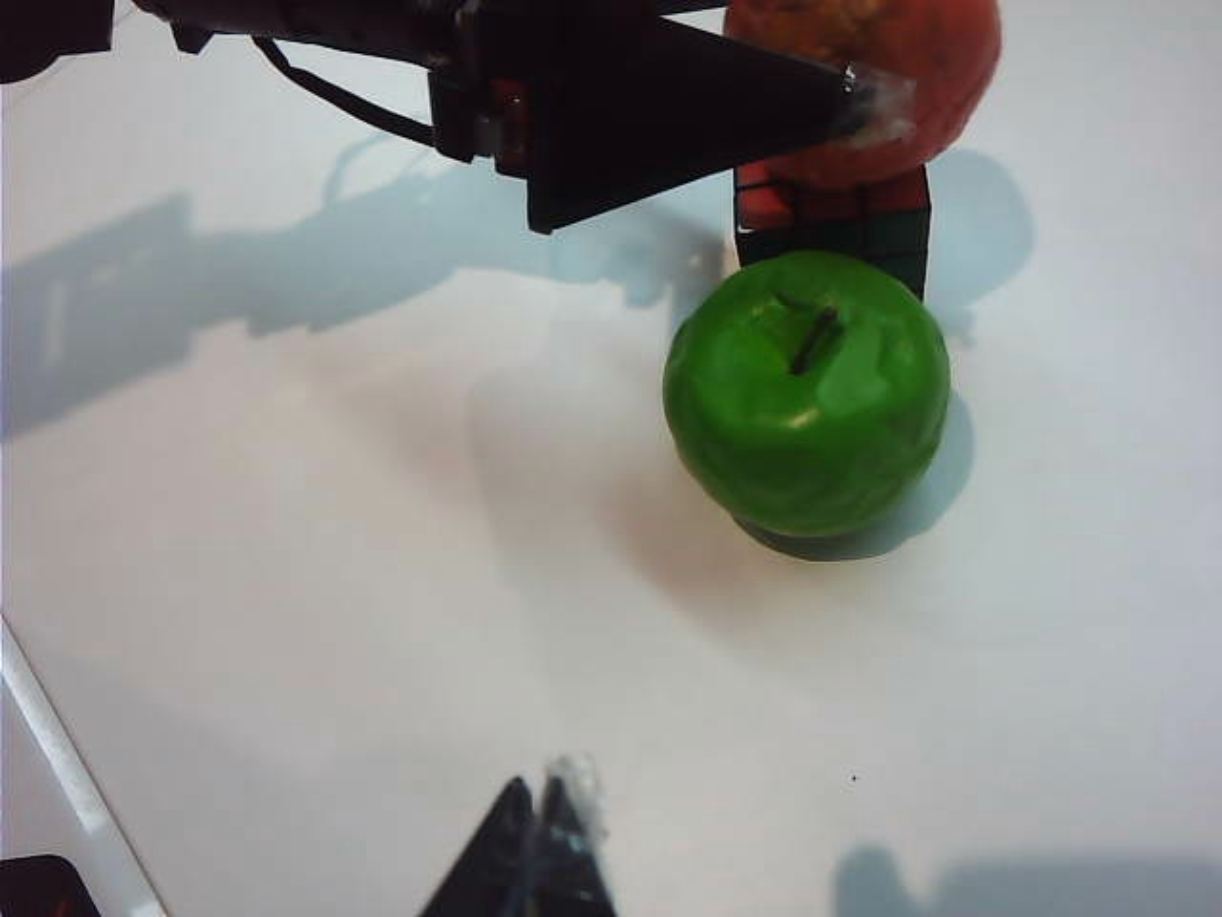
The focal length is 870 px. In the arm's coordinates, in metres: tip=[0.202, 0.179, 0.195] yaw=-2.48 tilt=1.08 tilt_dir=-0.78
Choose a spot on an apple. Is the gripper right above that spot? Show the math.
Apple: at (808, 373)
Where the gripper would land: (734, 891)
Offset right in the image ≈ 0.033 m
Offset up in the image ≈ 0.117 m
Image right, in the arm's axes = (cos(yaw), sin(yaw)) = (cos(-2.48), sin(-2.48)) = (-0.789, -0.614)
Image up, in the arm's axes = (-sin(yaw), cos(yaw)) = (0.614, -0.789)
Move = offset right * image right + offset up * image up = 0.033 * (-0.789, -0.614) + 0.117 * (0.614, -0.789) = (0.046, -0.113) m
Target = tip + move = (0.202, 0.179) + (0.046, -0.113) = (0.248, 0.066) m
Distance to move = sqrt(0.046^2 + (-0.113)^2) = 0.122 m
Lined up (within 0.02 m)? 0.122 >= 0.02, so no
